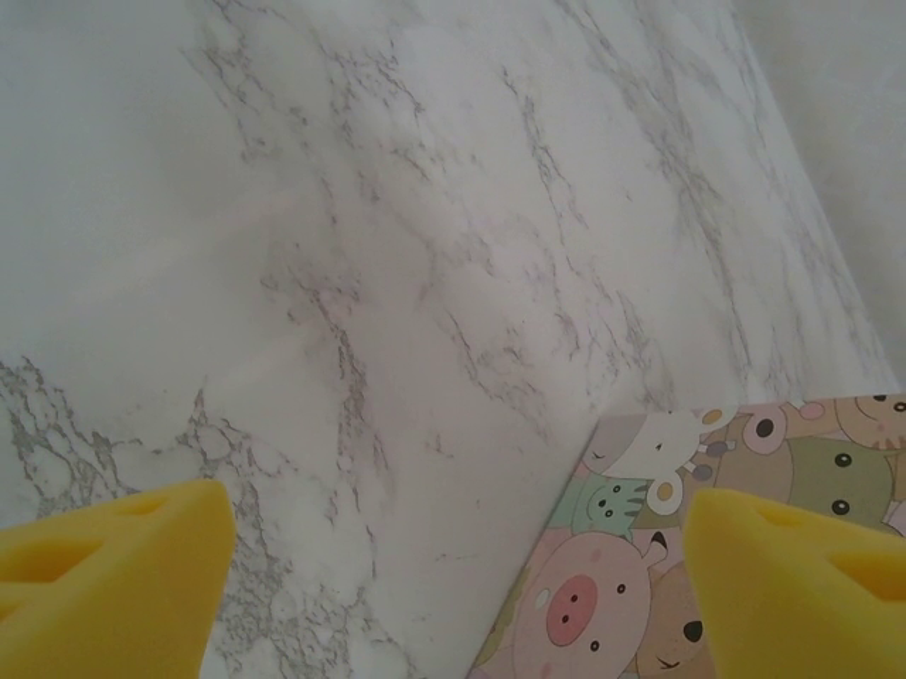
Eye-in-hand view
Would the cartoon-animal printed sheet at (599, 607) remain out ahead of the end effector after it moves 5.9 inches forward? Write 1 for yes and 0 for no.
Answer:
0
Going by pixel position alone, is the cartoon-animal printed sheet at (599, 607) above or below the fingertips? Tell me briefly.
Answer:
In the frame, the cartoon-animal printed sheet at (599, 607) is below the fingertips.
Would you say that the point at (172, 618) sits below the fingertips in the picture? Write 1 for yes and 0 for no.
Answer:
1.
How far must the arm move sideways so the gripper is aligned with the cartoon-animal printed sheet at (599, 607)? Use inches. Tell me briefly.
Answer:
About 2.2 inches to the right, I think.
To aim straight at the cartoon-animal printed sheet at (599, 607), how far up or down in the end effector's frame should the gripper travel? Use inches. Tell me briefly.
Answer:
4.7 inches down.
